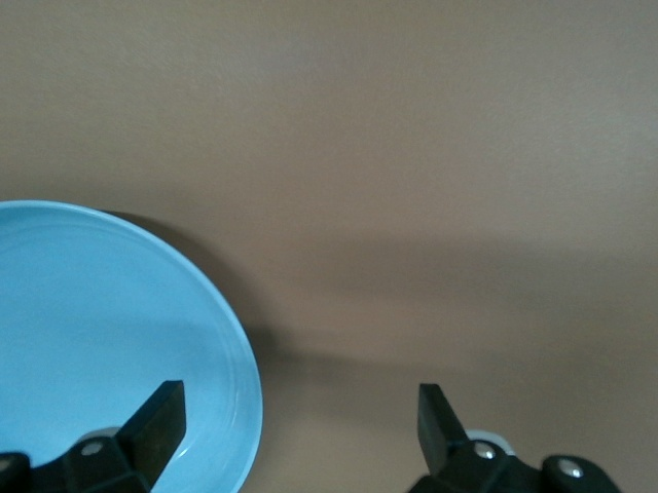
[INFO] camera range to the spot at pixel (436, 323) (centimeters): 21
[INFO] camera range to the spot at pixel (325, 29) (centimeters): 19
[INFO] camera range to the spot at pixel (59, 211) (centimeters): 19
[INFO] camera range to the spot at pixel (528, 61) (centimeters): 19
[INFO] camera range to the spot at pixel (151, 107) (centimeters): 19
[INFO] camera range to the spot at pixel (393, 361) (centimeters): 22
